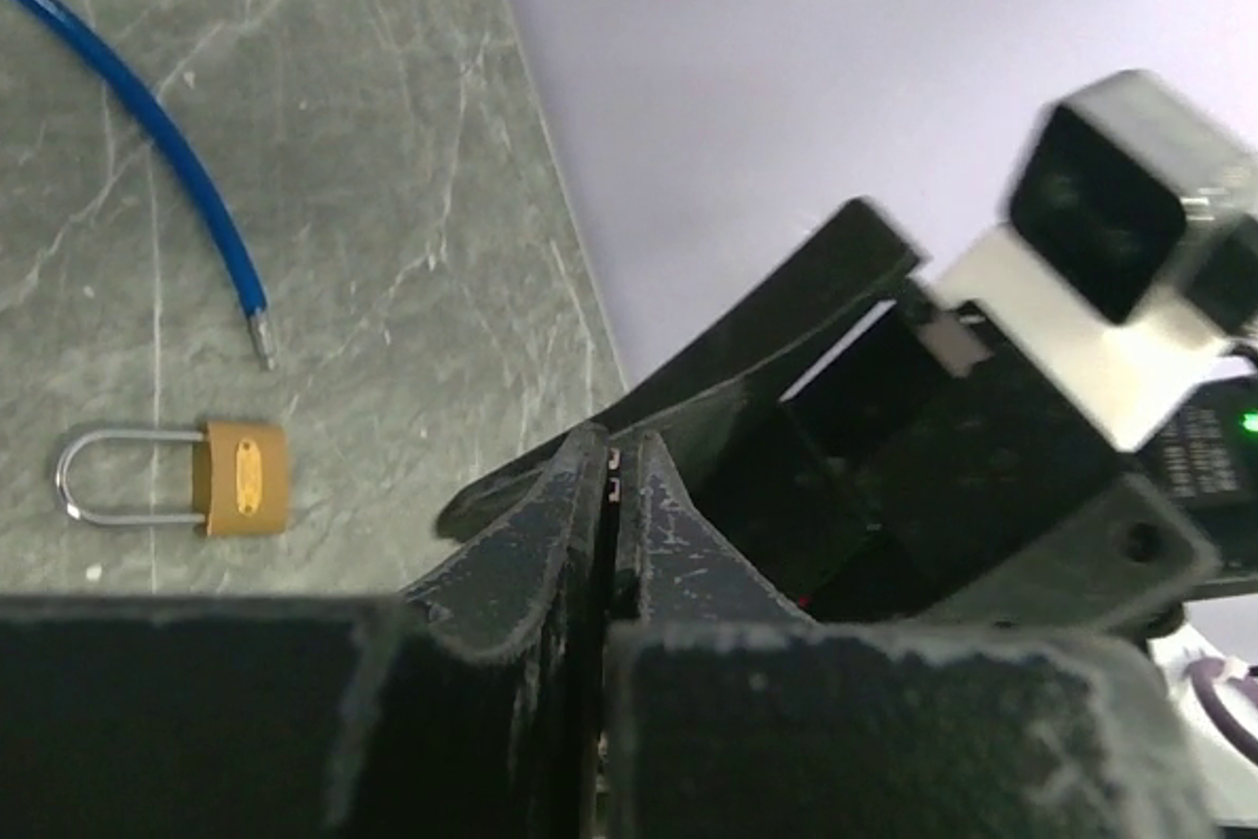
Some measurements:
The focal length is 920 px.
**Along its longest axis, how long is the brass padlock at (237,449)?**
My estimate is 10.6 centimetres.

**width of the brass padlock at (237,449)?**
The brass padlock at (237,449): about 4.7 centimetres.

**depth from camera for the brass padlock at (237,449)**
Maybe 46.4 centimetres.

